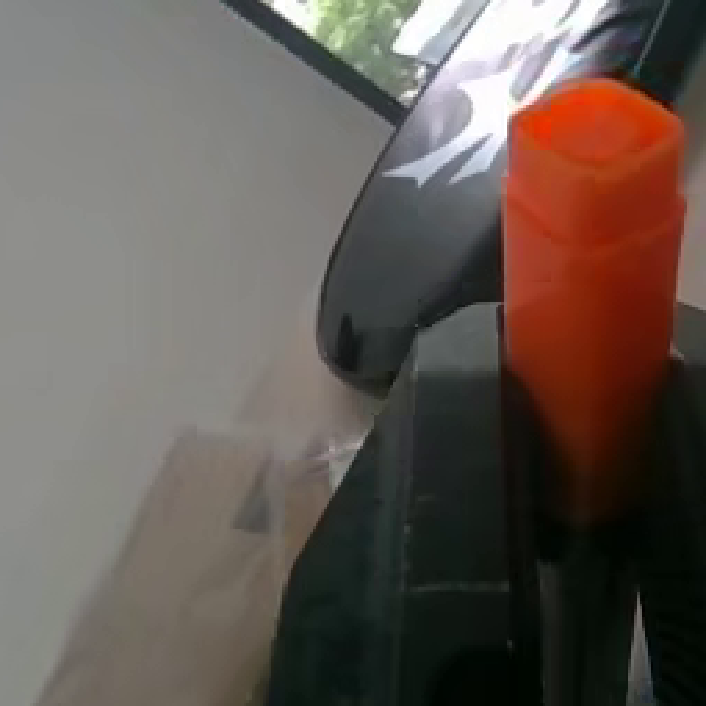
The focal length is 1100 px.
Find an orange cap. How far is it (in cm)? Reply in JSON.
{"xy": [593, 203], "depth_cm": 6.8}
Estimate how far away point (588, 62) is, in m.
0.363
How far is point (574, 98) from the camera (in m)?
0.073
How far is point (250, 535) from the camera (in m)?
0.375
